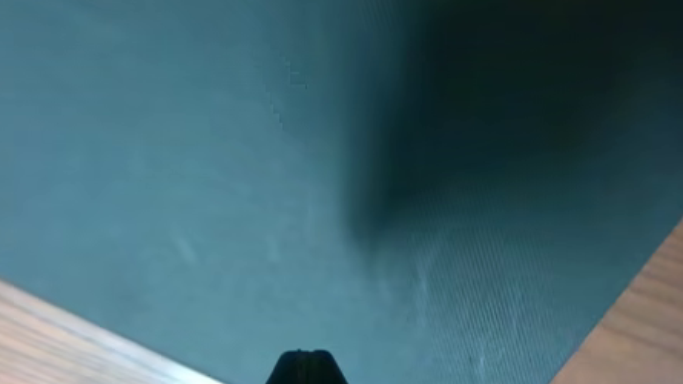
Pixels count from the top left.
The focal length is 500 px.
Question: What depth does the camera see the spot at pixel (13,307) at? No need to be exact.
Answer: 23 centimetres

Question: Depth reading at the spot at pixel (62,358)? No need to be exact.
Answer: 24 centimetres

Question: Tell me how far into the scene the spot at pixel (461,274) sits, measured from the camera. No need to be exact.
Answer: 13 centimetres

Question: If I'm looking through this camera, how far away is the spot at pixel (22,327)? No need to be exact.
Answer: 23 centimetres

